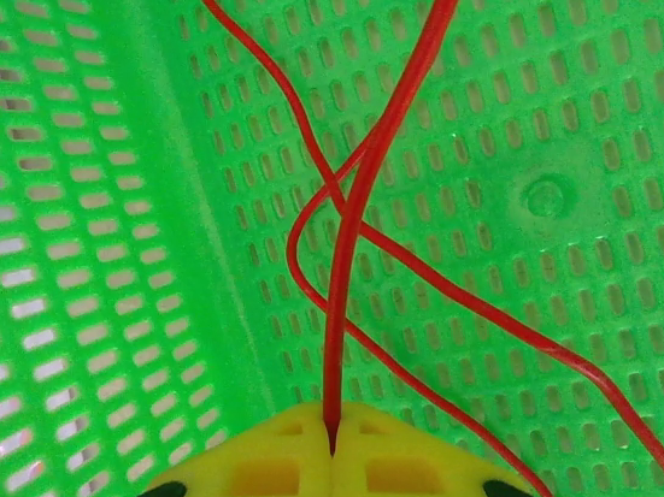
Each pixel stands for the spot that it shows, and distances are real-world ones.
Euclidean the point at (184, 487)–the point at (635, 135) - 12.0 centimeters
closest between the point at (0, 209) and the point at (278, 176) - The point at (0, 209)
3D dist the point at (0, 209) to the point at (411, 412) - 11.9 centimeters
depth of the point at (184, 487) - 6.3 centimeters
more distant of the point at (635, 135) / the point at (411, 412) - The point at (411, 412)
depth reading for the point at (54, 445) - 10.2 centimeters
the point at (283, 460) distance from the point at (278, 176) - 8.5 centimeters
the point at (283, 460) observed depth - 7.1 centimeters
